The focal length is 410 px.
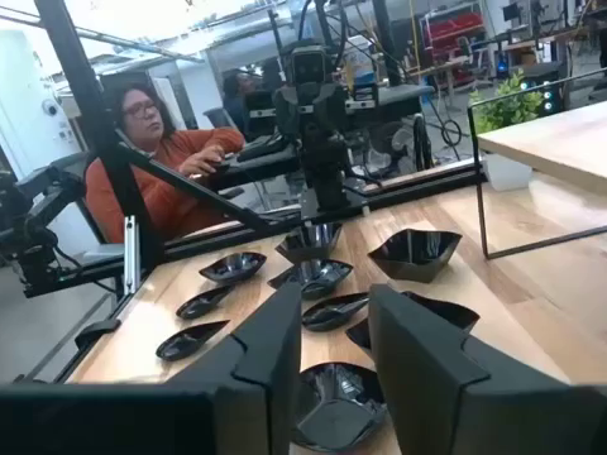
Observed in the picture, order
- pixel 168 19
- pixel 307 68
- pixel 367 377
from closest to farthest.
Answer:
1. pixel 367 377
2. pixel 307 68
3. pixel 168 19

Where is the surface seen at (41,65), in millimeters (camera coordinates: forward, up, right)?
(3395, 1361, -2197)

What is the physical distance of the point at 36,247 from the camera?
2.529 feet

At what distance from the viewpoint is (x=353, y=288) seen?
49.2 cm

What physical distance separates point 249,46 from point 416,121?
10.836 ft

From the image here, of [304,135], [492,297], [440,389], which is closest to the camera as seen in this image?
[440,389]

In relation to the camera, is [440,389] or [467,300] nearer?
[440,389]

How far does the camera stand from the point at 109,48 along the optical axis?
13.138ft

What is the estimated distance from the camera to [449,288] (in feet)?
1.448

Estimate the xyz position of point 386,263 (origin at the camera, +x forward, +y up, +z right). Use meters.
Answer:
(0.486, -0.042, 0.097)

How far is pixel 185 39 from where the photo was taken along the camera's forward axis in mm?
4119

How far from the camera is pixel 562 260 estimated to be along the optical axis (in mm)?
439

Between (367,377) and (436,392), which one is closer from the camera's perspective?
(436,392)

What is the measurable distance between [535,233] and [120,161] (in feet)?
2.096

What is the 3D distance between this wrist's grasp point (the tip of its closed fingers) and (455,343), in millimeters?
41

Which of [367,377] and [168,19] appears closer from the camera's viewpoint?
[367,377]

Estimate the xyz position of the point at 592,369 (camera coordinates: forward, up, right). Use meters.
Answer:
(0.299, -0.103, 0.209)

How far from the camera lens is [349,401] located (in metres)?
0.305

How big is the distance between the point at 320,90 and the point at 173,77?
13.479 feet

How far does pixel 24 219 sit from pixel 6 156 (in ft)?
10.648

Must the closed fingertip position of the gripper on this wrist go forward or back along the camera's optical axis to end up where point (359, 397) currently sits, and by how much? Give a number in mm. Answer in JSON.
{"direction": "forward", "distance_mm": 197}

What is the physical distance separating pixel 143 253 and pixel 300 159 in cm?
33.1

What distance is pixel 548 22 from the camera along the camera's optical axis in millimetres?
4021

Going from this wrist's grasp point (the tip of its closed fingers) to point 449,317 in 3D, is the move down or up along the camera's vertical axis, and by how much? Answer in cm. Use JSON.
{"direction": "down", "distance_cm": 5.8}

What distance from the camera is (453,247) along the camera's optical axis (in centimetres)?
47.5

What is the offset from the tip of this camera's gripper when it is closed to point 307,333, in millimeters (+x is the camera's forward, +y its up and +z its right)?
(318, -90, -4)

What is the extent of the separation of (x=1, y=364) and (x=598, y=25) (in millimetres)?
5175
